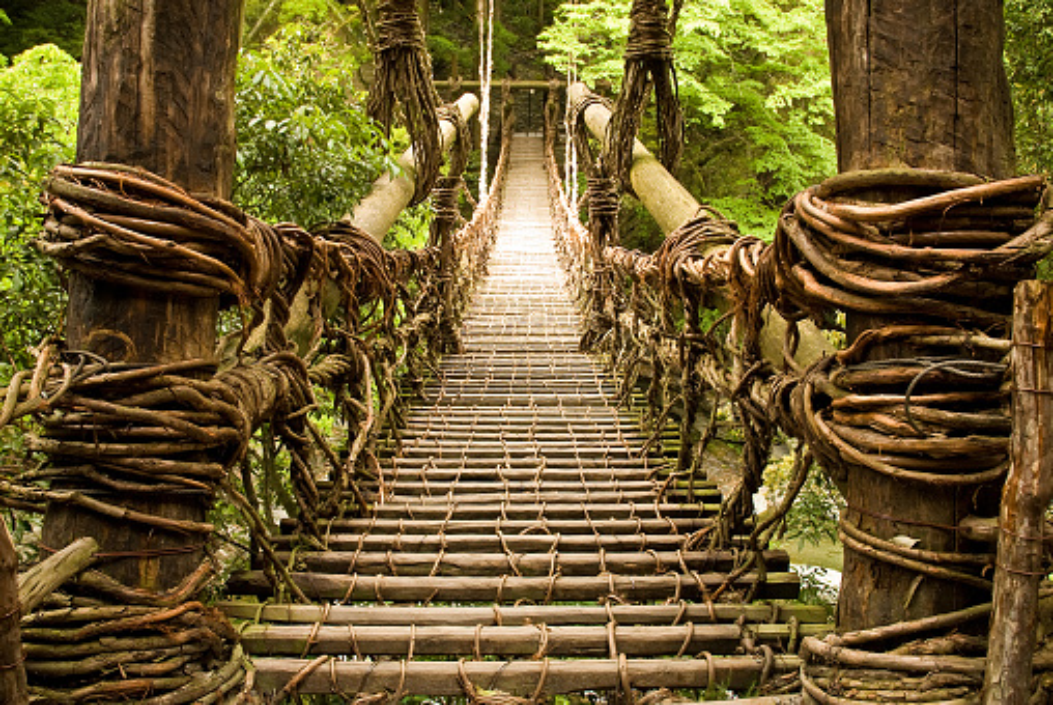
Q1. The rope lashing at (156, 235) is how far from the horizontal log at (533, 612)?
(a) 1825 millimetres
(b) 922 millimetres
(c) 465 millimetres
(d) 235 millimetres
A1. (a)

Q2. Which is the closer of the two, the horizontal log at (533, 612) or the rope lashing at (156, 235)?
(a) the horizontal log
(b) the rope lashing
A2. (b)

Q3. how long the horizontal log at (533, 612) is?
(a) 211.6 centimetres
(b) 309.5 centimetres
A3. (a)

